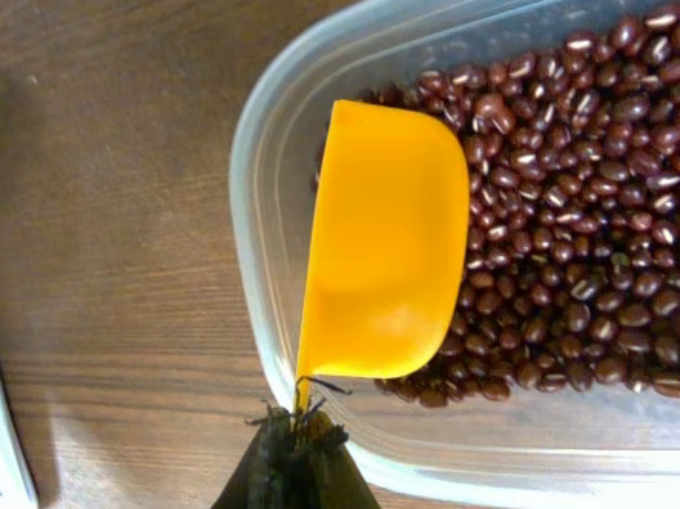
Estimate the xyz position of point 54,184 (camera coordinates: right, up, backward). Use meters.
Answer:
(-0.138, 0.034, -0.230)

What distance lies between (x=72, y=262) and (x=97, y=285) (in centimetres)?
1.8

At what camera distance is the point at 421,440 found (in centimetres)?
19.8

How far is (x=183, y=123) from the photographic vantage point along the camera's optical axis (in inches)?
8.11

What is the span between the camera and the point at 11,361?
25.7 cm

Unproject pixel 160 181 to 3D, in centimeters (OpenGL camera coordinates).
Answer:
(-7.9, 3.2, -21.3)

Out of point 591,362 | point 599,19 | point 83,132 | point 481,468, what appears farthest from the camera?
point 83,132

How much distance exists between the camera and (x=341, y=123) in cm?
11.6

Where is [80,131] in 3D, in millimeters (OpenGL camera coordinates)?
(-120, 57, -221)

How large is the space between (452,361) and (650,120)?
0.080 m

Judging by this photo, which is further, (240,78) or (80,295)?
(80,295)

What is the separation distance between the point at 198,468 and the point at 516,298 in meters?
0.170

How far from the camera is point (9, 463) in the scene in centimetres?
25.0

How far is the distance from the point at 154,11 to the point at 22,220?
0.408 ft

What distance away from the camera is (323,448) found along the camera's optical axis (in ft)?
0.246

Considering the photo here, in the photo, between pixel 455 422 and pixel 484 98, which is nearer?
pixel 484 98

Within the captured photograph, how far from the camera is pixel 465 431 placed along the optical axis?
19.2 centimetres

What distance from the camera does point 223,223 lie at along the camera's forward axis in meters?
0.208

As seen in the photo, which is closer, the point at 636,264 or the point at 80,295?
the point at 636,264

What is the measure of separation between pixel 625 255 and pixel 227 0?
166mm

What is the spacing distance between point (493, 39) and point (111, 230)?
7.15 inches

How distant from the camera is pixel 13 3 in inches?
8.73

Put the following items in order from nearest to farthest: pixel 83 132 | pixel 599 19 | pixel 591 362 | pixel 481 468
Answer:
pixel 599 19 < pixel 591 362 < pixel 481 468 < pixel 83 132
